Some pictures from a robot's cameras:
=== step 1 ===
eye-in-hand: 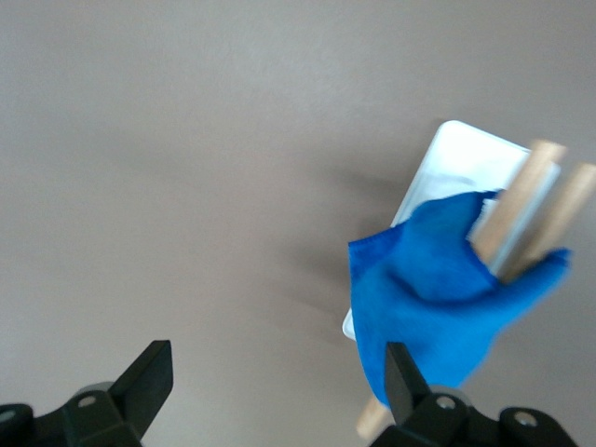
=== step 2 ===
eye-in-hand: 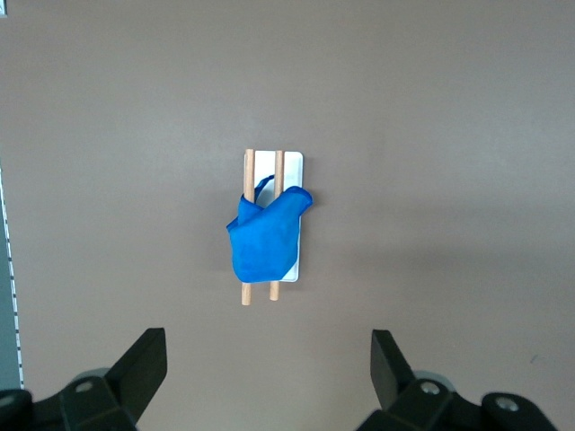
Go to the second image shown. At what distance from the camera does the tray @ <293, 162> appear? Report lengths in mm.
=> Roughly 629 mm
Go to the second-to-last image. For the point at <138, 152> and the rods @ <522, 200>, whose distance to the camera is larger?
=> The point at <138, 152>
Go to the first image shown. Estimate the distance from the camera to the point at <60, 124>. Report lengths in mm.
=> Roughly 401 mm
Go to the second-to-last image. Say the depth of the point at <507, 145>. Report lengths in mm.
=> Roughly 325 mm
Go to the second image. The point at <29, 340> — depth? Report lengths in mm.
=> Roughly 733 mm
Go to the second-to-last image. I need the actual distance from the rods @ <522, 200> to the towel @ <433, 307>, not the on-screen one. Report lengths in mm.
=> Roughly 86 mm
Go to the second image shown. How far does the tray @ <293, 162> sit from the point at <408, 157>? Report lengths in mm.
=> Roughly 205 mm
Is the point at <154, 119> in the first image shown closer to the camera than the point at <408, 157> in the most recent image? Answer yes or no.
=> Yes
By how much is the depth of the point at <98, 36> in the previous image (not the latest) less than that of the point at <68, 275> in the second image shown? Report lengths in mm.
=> 338 mm
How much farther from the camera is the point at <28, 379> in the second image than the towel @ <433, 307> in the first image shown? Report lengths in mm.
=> 506 mm
